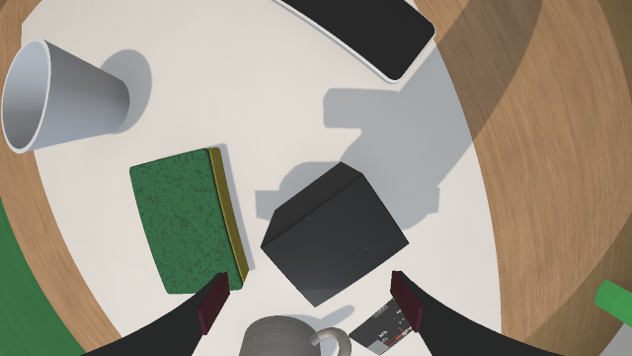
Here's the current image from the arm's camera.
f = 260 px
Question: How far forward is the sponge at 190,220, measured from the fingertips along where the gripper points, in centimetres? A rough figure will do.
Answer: 6 centimetres.

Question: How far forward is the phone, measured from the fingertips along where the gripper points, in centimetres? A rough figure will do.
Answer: 7 centimetres.

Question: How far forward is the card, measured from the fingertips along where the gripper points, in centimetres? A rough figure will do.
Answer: 10 centimetres.

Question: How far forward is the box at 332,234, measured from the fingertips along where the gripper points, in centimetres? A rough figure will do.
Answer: 1 centimetre.

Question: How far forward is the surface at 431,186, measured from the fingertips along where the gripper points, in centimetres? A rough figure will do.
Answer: 9 centimetres.

